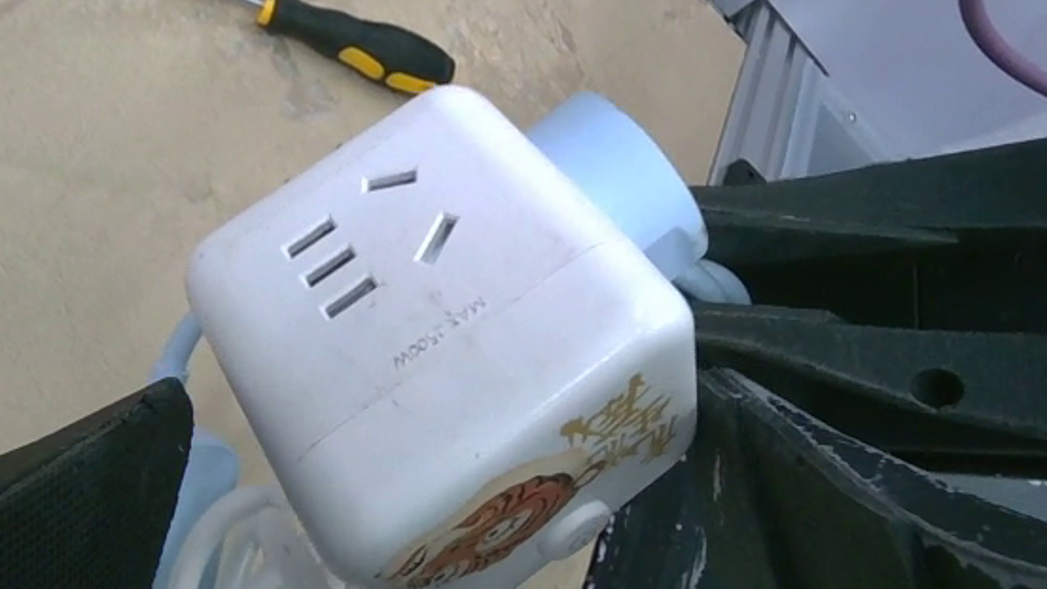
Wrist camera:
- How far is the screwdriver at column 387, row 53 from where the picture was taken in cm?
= 39.8
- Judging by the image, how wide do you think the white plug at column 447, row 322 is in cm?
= 5.5
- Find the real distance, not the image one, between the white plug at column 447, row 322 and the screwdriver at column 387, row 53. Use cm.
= 31.6
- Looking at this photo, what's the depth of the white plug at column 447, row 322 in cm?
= 10.4
